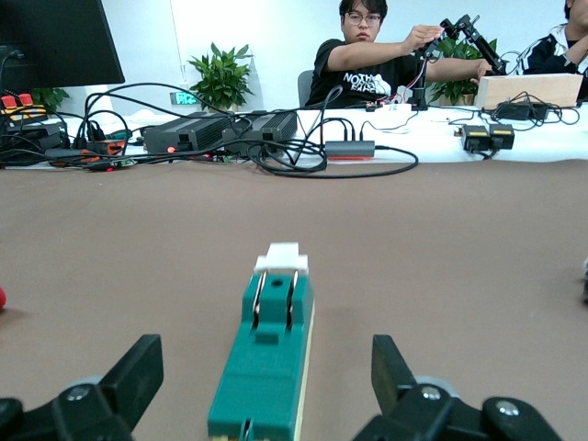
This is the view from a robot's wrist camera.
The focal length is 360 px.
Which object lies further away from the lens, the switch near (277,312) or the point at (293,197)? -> the point at (293,197)
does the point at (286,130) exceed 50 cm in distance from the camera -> yes
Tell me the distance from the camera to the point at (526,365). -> about 22.8 cm
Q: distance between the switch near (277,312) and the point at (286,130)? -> about 58.9 cm
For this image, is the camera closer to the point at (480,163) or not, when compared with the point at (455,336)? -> no
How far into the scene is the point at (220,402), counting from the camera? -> about 18.2 cm
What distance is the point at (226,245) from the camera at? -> about 39.3 cm
